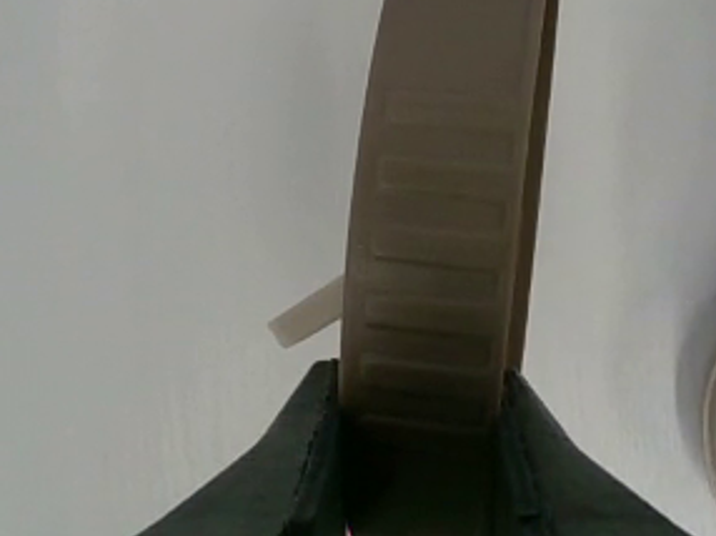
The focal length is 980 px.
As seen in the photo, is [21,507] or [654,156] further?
[21,507]

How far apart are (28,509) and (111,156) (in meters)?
0.151

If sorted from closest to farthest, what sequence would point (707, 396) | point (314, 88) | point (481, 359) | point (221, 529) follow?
point (221, 529) → point (481, 359) → point (707, 396) → point (314, 88)

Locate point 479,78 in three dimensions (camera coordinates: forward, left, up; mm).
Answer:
(118, -15, 23)

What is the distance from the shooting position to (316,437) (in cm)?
11.3

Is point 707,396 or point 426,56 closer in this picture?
point 426,56

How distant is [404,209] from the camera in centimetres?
11.8

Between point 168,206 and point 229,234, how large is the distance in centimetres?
2.8

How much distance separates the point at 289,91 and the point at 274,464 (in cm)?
29.3

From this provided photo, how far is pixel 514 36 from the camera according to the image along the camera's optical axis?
0.119m

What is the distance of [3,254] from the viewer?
0.420 metres

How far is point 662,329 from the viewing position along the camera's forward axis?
0.343 metres

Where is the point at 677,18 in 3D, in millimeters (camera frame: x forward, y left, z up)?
(339, -114, 89)

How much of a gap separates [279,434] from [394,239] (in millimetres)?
27

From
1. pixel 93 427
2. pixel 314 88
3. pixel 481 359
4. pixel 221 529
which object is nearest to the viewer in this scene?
pixel 221 529

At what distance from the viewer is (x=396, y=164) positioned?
0.388 feet

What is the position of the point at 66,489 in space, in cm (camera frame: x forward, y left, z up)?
(41.2, 11.9, -9.1)

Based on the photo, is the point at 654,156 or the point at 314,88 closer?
the point at 654,156

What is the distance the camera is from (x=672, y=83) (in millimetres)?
340

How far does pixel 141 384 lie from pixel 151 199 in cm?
7.5

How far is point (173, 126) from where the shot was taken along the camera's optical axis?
39.6 cm

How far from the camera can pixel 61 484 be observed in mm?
413

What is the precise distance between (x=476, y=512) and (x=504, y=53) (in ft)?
0.192
